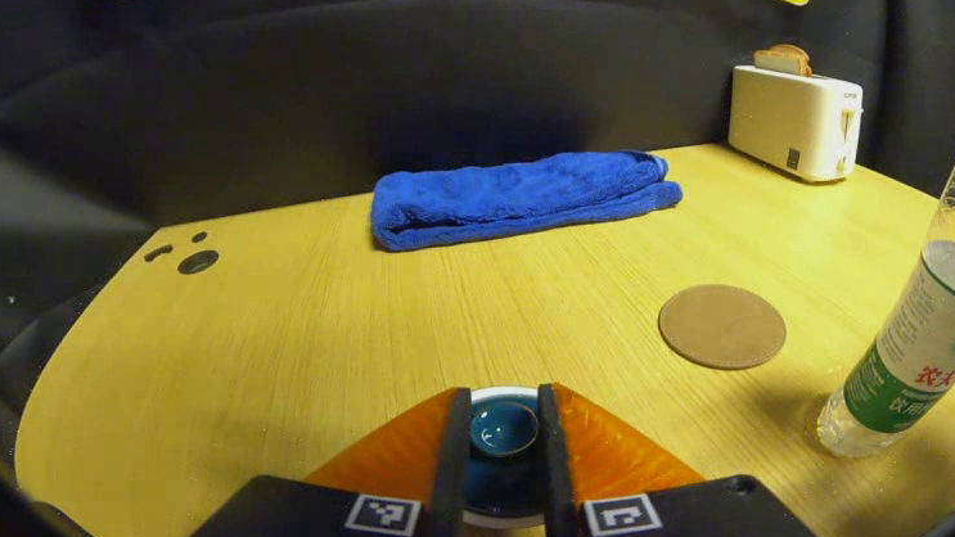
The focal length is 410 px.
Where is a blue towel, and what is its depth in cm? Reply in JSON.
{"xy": [469, 204], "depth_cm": 44.3}
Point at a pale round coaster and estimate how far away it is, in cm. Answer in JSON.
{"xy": [720, 323], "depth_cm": 24.1}
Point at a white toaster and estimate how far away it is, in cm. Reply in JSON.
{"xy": [794, 111], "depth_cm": 41.8}
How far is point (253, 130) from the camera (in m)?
0.42
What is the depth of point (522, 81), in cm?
47.3
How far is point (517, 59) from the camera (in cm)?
45.2
